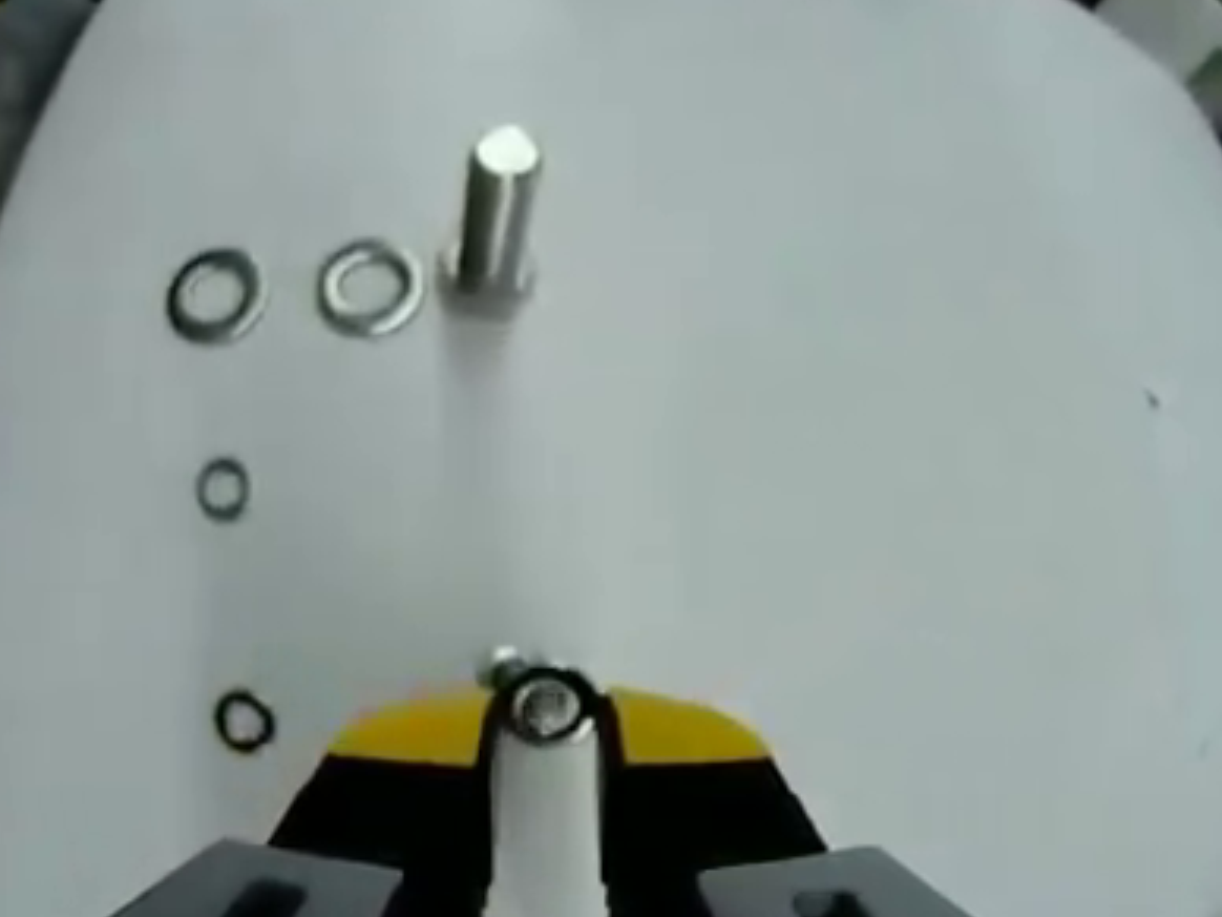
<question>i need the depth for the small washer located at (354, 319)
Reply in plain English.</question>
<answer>The small washer located at (354, 319) has a depth from the camera of 0.211 m.</answer>
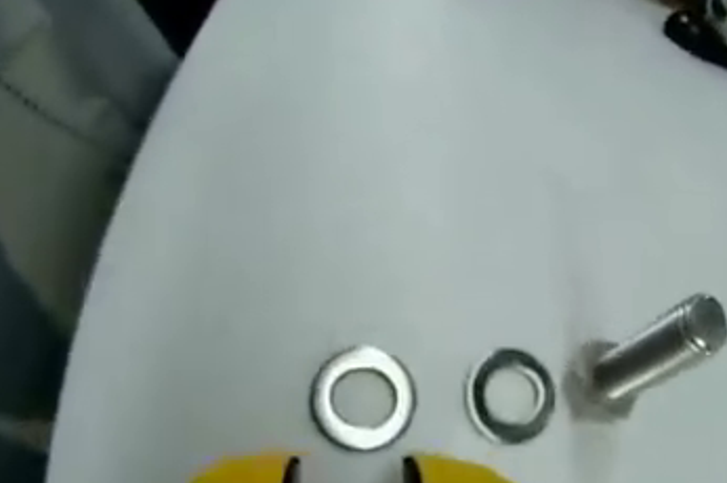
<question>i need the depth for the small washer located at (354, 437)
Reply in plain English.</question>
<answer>The small washer located at (354, 437) has a depth from the camera of 0.139 m.</answer>
